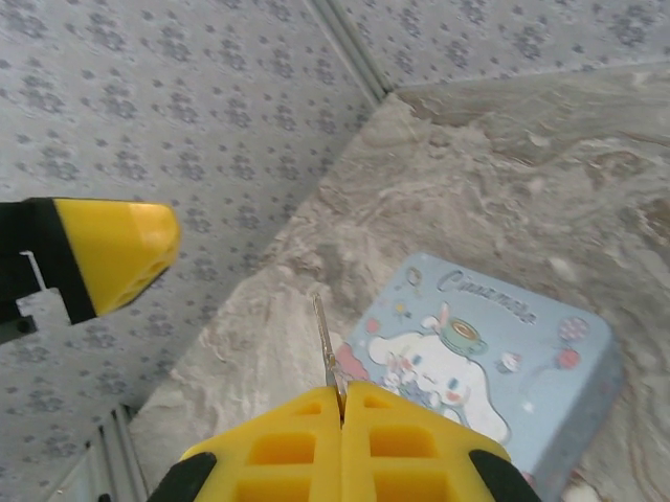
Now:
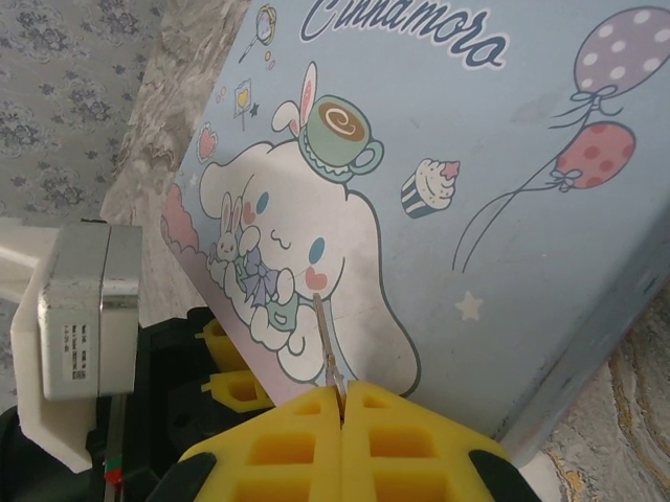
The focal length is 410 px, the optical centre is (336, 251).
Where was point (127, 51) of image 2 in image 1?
[284, 189]
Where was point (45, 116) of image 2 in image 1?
[219, 217]
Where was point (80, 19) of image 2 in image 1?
[266, 165]
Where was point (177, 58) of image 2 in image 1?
[332, 208]
